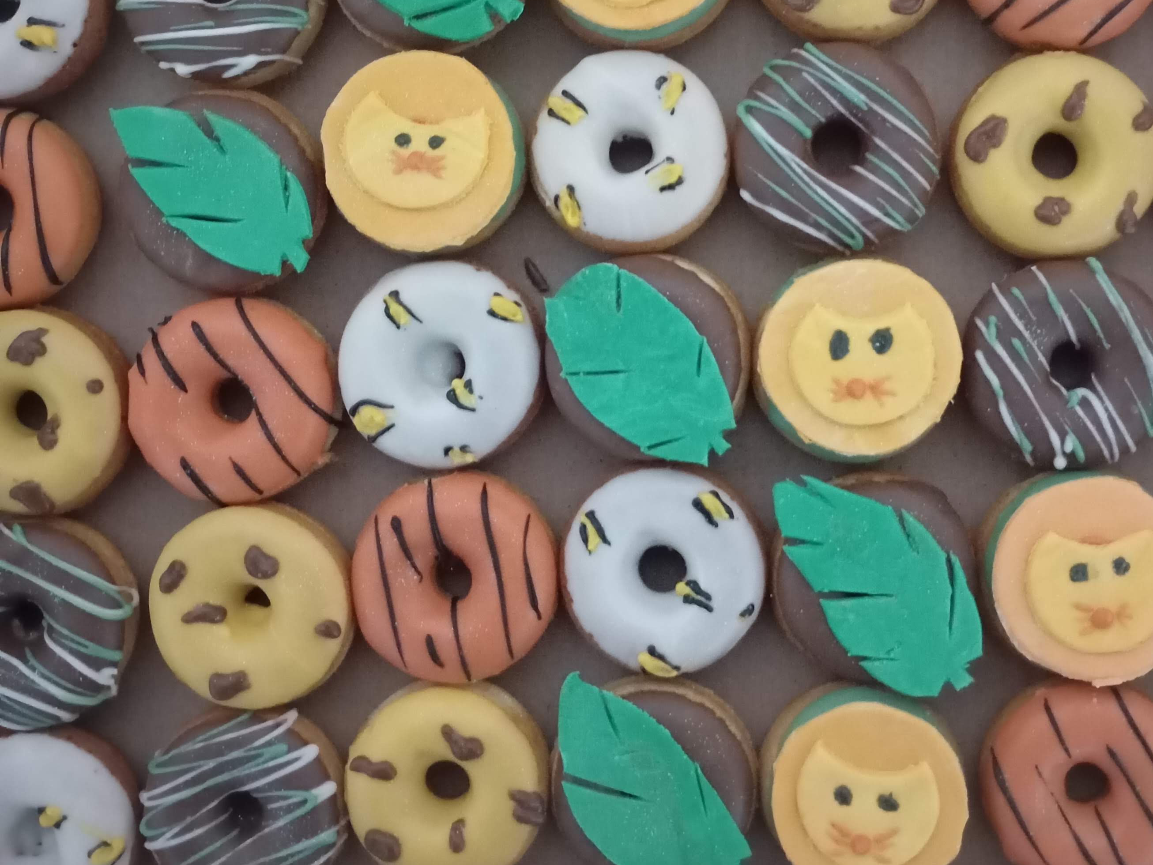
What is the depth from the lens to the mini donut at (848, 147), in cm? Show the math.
Edges: (840, 42), (840, 251)
True size parallel to the image plane ≈ 5.9 cm
Apparent size = 251 - 42 = 209 px
Focal length ≈ 1460 px
Depth = focal length × true size / apparent size = 1460 × 5.9 / 209 = 41.2 cm
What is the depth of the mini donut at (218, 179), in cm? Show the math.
Edges: (121, 190), (325, 190)
True size parallel to the image plane ≈ 5.5 cm
Apparent size = 325 - 121 = 204 px
Depth = focal length × true size / apparent size = 1460 × 5.5 / 204 = 39.4 cm
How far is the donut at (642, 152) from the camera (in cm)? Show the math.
Edges: (629, 50), (629, 253)
True size parallel to the image plane ≈ 5.5 cm
Apparent size = 253 - 50 = 203 px
Depth = focal length × true size / apparent size = 1460 × 5.5 / 203 = 39.6 cm
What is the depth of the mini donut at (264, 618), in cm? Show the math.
Edges: (251, 505), (251, 709)
True size parallel to the image plane ≈ 5.4 cm
Apparent size = 709 - 505 = 204 px
Depth = focal length × true size / apparent size = 1460 × 5.4 / 204 = 38.6 cm
